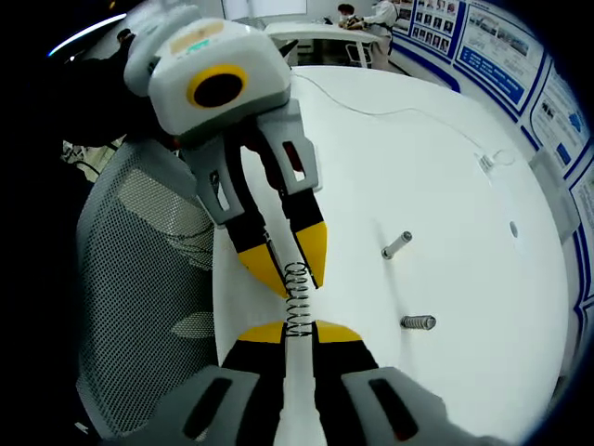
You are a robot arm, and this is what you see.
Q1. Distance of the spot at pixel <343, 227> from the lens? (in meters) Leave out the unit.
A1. 0.248

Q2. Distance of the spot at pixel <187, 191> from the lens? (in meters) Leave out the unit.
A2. 0.242

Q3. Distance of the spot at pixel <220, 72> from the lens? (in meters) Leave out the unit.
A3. 0.055

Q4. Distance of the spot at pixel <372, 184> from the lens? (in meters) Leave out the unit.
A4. 0.276

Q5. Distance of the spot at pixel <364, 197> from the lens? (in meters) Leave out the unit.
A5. 0.266

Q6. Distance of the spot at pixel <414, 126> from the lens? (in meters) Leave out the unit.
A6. 0.347

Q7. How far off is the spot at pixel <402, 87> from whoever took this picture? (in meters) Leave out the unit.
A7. 0.446

